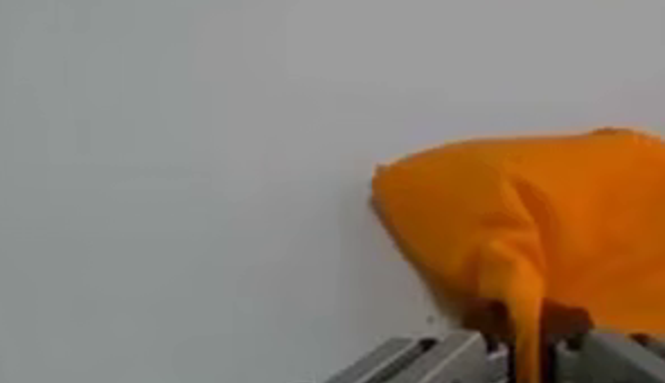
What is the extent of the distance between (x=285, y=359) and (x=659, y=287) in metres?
0.130

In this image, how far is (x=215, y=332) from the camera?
219 millimetres

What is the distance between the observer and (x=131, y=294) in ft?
0.731

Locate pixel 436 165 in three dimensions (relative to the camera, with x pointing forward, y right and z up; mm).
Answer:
(260, 37, 9)

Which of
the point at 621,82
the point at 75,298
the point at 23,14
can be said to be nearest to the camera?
the point at 75,298

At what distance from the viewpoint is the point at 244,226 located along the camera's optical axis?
245mm

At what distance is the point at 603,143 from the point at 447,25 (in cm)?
10.9

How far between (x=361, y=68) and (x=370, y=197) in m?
0.071

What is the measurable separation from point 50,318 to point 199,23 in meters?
0.139

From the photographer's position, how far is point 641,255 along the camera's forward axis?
0.255 m

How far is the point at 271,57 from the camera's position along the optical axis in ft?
0.994

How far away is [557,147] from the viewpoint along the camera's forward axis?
26.3 centimetres

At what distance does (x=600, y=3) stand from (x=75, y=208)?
0.960ft

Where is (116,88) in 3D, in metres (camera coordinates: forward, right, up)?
(0.275, -0.073, 0.036)

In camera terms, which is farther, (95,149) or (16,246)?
(95,149)

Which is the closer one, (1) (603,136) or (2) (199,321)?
(2) (199,321)

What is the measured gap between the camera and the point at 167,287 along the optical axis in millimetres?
226

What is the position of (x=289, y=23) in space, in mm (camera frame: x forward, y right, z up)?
(320, -17, 71)

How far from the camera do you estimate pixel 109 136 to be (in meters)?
0.260

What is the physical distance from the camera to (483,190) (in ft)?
0.822

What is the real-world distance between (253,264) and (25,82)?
0.336ft

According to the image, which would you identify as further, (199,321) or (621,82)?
(621,82)

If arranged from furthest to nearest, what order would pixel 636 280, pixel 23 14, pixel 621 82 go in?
pixel 621 82, pixel 23 14, pixel 636 280
